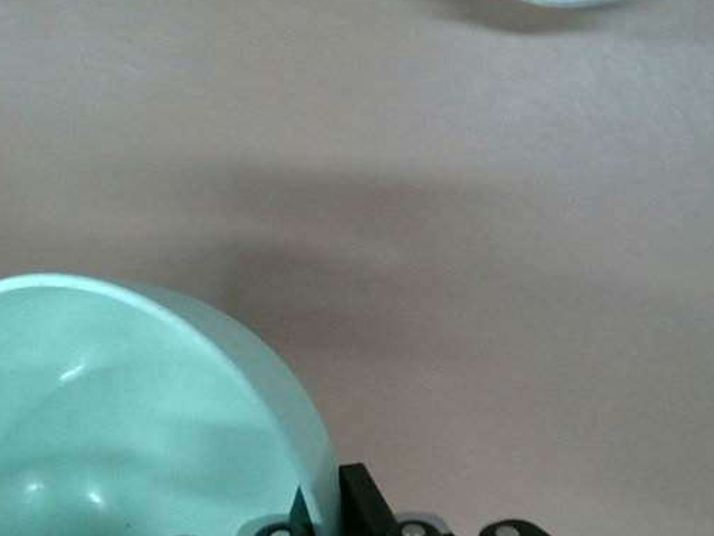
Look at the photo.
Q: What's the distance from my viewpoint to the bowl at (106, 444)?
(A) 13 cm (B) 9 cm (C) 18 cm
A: (C)
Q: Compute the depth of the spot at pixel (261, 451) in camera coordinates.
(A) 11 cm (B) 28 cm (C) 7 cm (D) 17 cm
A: (D)
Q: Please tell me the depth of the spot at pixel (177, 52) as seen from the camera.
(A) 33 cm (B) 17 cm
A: (A)
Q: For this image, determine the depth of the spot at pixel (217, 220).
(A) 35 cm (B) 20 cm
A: (A)
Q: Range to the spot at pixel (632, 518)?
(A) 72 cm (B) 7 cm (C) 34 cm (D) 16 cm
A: (C)
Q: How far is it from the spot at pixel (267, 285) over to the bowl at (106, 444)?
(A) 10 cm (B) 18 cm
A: (B)
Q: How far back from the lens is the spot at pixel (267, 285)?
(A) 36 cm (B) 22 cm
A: (A)
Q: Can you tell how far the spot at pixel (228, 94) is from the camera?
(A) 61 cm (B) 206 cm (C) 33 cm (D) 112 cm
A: (C)
